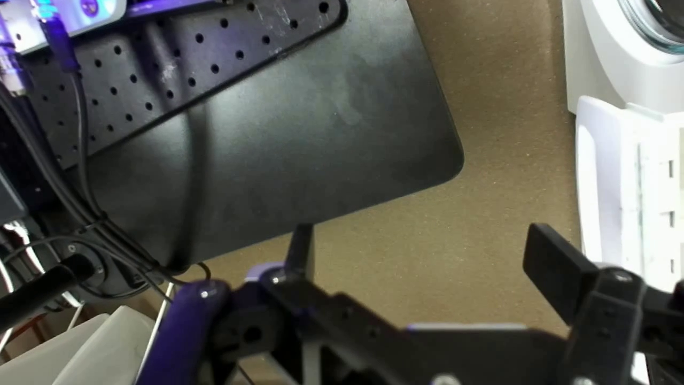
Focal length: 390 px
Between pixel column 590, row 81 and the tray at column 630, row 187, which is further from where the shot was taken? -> Pixel column 590, row 81 is more distant.
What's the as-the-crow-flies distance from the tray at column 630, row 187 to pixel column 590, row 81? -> They're about 0.587 metres apart.
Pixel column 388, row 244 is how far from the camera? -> It's 1.083 metres away.
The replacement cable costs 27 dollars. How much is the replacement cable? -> 27 dollars
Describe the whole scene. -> A black gripper is seen from above over a plain tan floor. On the left are a dark flat panel, a perforated strip and a bundle of black cables. On the right is part of a white appliance with a round door and a white drawer-like part sticking out.
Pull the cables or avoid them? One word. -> Avoid
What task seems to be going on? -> The gripper seems to be working near a white appliance with its drawer pulled out.
